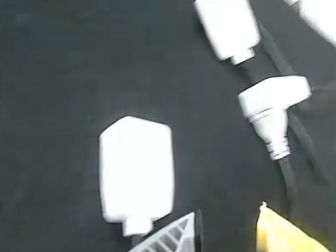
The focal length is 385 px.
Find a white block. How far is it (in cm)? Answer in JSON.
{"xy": [136, 166], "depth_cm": 18.5}
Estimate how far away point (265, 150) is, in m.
0.293
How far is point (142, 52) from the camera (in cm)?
24.4
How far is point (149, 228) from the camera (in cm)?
18.8
